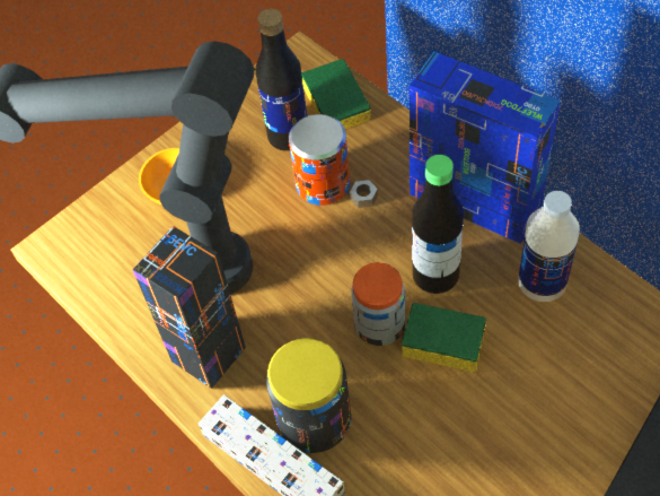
What depth would a depth sensor at the camera report for the sponge seen at (x=336, y=94)? Round it.
=> about 1.5 metres
Does the box seen at (x=271, y=457) fall at a range of less than 2 metres from the camera?
=> yes
the depth at the spot at (x=490, y=260)? Round it.
=> about 1.4 metres
Guess how far the spot at (x=556, y=175) is from the lens. Round it.
=> about 1.7 metres
distance camera the spot at (x=310, y=363)
Round it.
=> about 1.2 metres
Which one is closer to the lens, the spot at (x=182, y=250) or the bottle seen at (x=279, y=81), in this image?
=> the spot at (x=182, y=250)
Say which is more distant from the camera: the spot at (x=230, y=453) or the spot at (x=638, y=257).
=> the spot at (x=638, y=257)
